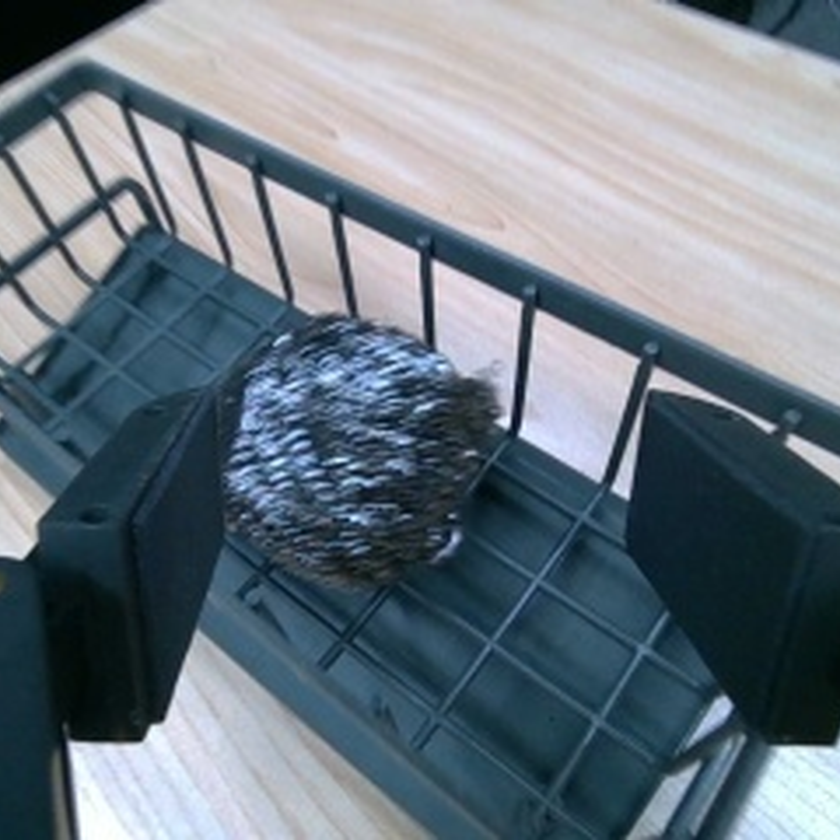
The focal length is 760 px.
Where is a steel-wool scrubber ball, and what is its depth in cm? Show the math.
Position in the image: (365, 428)
Endpoints: (304, 576), (387, 327)
Size in the image = sqrt((387 - 304)^2 + (576 - 327)^2) = 262 px
True size: about 5.5 cm
Distance = focal length * true size / size in the image = 760 * 5.5 / 262 = 16.0 cm
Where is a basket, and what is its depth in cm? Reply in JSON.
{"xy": [134, 292], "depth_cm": 25.9}
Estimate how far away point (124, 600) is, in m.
0.069
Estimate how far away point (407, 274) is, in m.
0.297
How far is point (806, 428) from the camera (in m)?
0.132
